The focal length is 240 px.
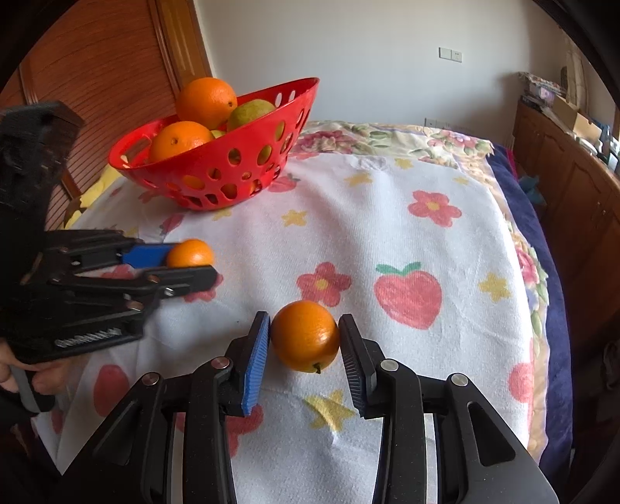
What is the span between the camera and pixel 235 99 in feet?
0.813

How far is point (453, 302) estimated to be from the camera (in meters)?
0.134

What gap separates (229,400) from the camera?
2.57 inches

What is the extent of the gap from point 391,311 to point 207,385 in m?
0.114

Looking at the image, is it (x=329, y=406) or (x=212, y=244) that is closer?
(x=329, y=406)

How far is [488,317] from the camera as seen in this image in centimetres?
12.1

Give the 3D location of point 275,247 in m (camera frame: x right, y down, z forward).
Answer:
(-0.023, -0.008, 0.191)

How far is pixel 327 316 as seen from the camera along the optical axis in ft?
0.368

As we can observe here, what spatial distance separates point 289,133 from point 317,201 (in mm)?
69

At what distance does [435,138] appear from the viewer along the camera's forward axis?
2.740 feet

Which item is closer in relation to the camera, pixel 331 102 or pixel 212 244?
pixel 212 244

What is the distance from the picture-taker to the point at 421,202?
0.205m

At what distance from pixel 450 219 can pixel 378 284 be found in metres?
0.103

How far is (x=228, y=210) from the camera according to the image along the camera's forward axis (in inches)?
9.29

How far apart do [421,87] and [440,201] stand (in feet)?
5.702

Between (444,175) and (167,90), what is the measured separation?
124.0 cm

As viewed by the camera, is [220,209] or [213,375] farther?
[220,209]

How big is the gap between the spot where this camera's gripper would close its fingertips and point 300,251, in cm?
6.8

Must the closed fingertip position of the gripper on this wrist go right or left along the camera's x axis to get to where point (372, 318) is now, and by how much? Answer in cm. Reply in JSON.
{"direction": "right", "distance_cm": 4.1}

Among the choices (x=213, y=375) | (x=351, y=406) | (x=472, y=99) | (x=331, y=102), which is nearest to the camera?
(x=213, y=375)

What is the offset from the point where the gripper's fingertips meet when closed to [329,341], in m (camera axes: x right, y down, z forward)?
(0.011, 0.002, -0.025)

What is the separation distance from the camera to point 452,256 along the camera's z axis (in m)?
0.160

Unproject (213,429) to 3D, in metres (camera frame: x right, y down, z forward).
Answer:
(-0.024, 0.047, 0.048)

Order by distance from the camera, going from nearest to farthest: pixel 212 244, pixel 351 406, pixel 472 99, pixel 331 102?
pixel 351 406 < pixel 212 244 < pixel 472 99 < pixel 331 102

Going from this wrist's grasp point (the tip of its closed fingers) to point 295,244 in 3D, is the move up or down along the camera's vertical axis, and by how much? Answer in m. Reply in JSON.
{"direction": "up", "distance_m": 0.046}

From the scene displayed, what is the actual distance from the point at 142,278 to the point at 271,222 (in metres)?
0.126

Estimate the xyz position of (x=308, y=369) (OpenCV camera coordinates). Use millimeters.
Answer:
(2, 53, 104)
